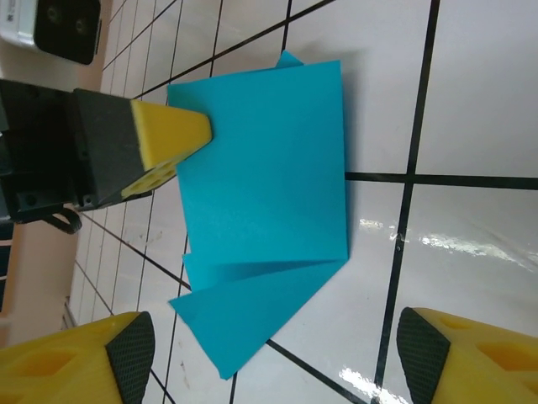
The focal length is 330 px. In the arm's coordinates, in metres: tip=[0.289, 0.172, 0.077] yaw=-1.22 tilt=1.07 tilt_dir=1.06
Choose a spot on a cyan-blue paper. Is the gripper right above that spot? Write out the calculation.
Cyan-blue paper: pixel (264, 187)
Where the gripper would land: (404, 315)
Gap right in the picture ≈ -0.053 m
Gap up in the picture ≈ 0.063 m
Picture right, in the arm's axes = (cos(yaw), sin(yaw)) = (cos(-1.22), sin(-1.22)) = (0.344, -0.939)
Picture up, in the arm's axes = (-sin(yaw), cos(yaw)) = (0.939, 0.344)
Move = gap right × picture right + gap up × picture up = -0.053 × (0.344, -0.939) + 0.063 × (0.939, 0.344) = (0.041, 0.071) m
Goal = tip + move = (0.289, 0.172) + (0.041, 0.071) = (0.330, 0.243) m
Length of the move = √(0.041² + 0.071²) = 0.082 m
Lined up (within 0.02 m)? 0.082 ≥ 0.02, so no
